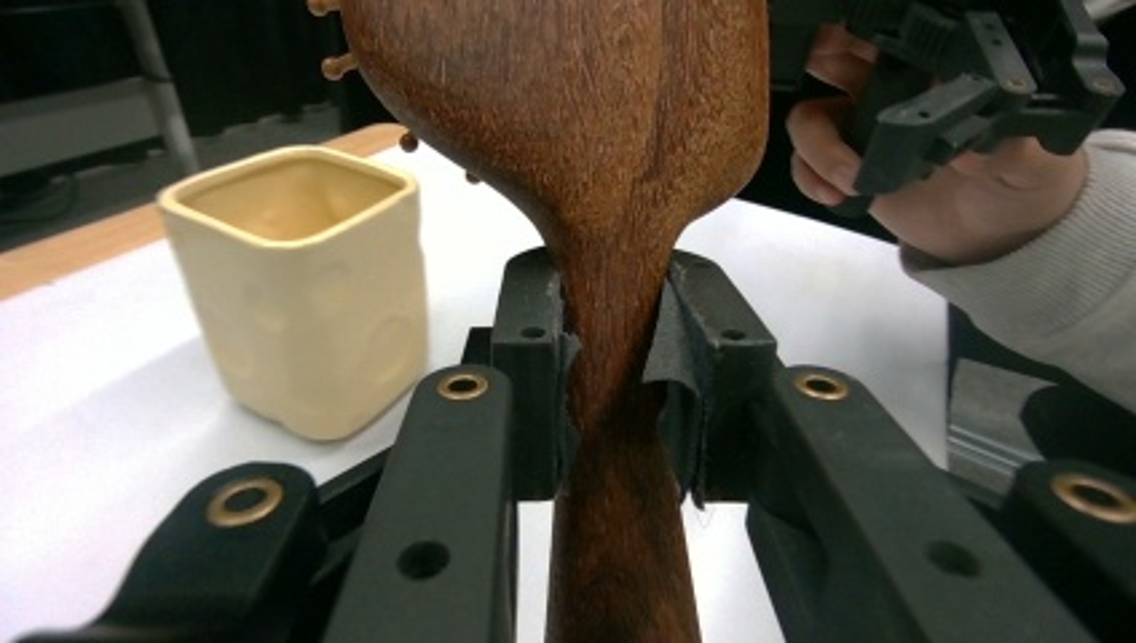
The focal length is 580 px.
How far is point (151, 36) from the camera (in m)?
1.436
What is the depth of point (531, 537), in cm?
24.6
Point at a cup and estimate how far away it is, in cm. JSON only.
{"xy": [290, 221], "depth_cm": 28.5}
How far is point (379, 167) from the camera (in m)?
0.267
